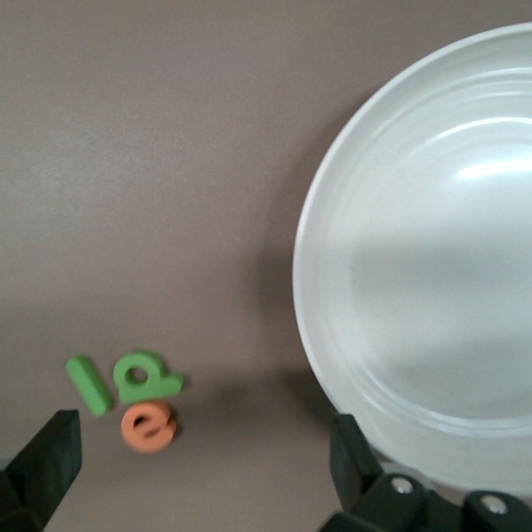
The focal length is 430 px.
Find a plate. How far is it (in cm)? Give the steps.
Pixel: (442, 246)
Edge pixels: (441, 49), (441, 481)
Size in the image = 481 - 49 = 432 px
Physical size ~ 19.3 cm
Distance from the camera = focal length * physical size / size in the image = 430 * 19.3 / 432 = 19.2 cm
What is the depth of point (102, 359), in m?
0.22
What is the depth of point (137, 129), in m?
0.20
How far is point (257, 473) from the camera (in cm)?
22.4
